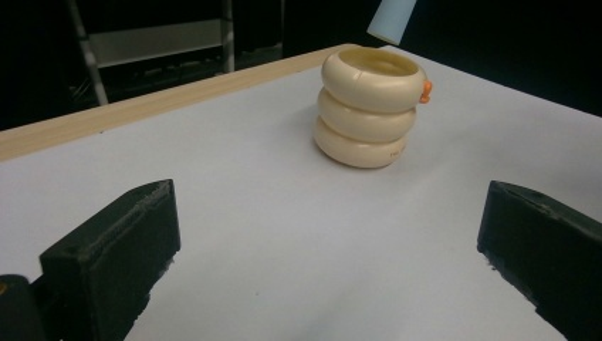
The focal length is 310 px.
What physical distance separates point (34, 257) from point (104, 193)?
0.220 ft

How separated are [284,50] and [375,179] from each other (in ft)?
5.066

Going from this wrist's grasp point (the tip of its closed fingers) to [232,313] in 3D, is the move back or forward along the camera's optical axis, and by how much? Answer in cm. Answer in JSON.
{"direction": "forward", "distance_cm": 8.1}

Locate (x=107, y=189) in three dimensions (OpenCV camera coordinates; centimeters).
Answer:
(-16.7, 1.6, 26.4)

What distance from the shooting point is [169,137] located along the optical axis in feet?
1.095

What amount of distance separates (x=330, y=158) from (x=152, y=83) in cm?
182.4

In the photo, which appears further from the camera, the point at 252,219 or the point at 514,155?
the point at 514,155

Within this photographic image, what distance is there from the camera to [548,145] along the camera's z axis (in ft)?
1.371

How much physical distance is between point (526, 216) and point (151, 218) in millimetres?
89

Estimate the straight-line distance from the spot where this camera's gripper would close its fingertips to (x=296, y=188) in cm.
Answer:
18.0

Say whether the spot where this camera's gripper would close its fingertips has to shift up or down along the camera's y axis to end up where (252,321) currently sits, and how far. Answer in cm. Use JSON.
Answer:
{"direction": "down", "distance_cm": 8.7}

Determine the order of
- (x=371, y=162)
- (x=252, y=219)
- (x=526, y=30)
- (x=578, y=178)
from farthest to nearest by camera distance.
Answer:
(x=526, y=30) → (x=578, y=178) → (x=371, y=162) → (x=252, y=219)

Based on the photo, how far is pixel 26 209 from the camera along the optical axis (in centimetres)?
23.7

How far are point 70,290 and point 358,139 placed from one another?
0.273 m

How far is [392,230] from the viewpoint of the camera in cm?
26.5

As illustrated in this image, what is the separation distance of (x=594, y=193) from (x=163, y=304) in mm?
443

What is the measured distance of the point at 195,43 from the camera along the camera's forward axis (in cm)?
170.6

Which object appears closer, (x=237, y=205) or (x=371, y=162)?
(x=237, y=205)

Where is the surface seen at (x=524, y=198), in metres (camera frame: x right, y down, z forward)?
(0.055, 0.007, 0.075)

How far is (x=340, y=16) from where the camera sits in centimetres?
122.6

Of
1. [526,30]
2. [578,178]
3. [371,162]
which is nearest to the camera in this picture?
[371,162]

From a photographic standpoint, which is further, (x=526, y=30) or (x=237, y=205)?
(x=526, y=30)

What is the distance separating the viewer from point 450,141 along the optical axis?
39.7cm

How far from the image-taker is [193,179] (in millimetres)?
286

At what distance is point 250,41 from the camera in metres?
2.243

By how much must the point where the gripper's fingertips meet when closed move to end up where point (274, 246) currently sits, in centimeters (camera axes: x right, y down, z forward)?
(-3.0, 5.1, 12.4)

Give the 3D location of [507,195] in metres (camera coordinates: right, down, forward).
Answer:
(0.053, 0.006, 0.078)
